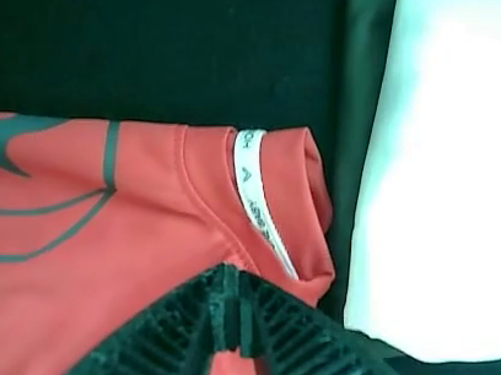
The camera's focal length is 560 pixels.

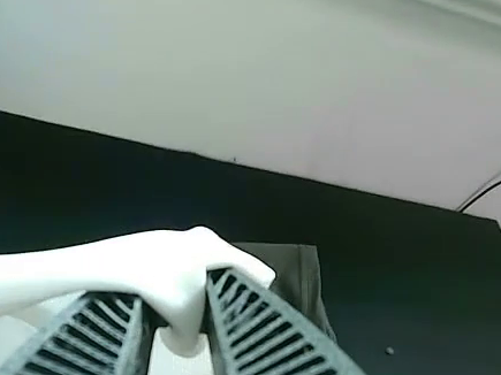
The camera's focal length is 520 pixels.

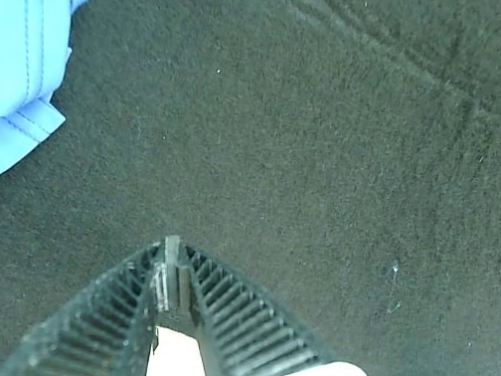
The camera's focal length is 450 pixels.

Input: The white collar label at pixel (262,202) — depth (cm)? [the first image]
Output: around 22.2 centimetres
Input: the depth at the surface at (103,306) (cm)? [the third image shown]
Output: around 9.7 centimetres
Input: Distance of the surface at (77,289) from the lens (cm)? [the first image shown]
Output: around 22.2 centimetres
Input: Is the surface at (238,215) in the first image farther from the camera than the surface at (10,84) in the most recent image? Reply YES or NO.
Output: YES
